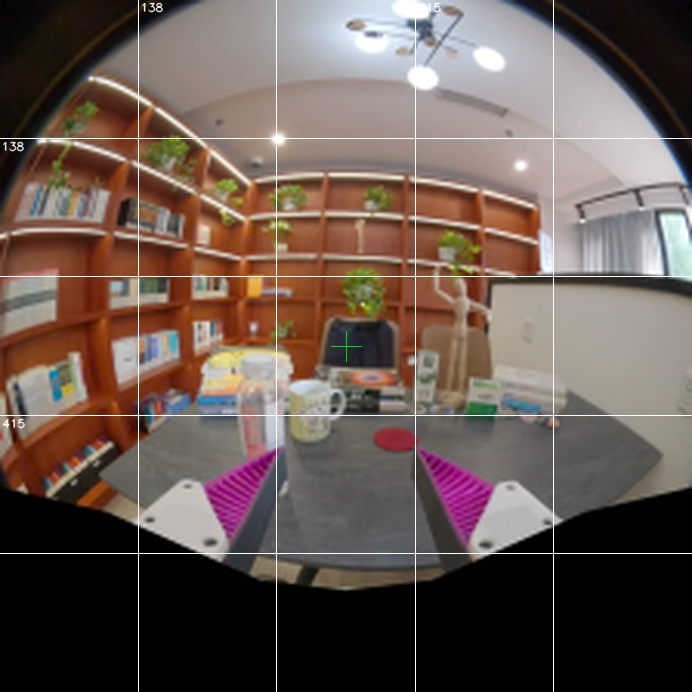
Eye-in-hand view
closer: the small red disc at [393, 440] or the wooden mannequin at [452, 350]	the small red disc
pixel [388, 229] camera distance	2.5 m
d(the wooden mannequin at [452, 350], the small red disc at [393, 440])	0.3 m
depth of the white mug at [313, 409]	0.5 m
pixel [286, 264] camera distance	2.7 m
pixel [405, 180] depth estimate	2.3 m
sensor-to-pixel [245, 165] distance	2.3 m
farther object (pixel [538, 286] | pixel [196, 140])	pixel [196, 140]
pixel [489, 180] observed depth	2.2 m
